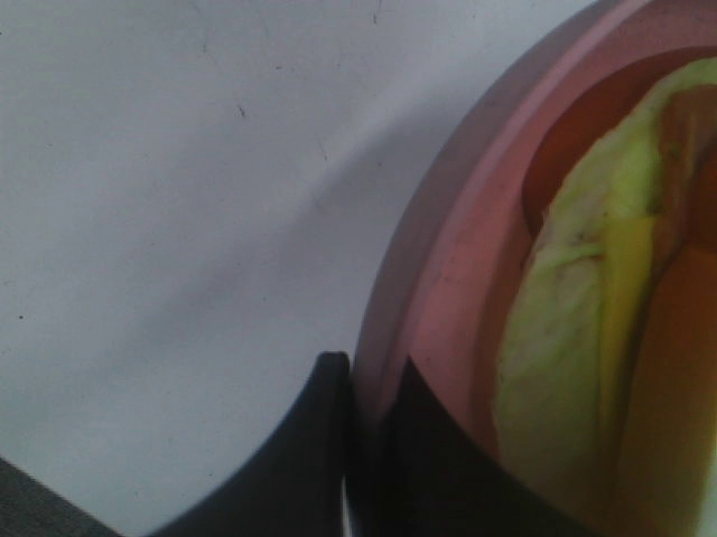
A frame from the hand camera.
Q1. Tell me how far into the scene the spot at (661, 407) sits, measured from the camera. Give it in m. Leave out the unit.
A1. 0.115

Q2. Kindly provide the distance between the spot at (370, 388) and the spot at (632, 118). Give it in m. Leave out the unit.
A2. 0.078

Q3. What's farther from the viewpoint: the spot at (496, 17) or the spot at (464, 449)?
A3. spot at (496, 17)

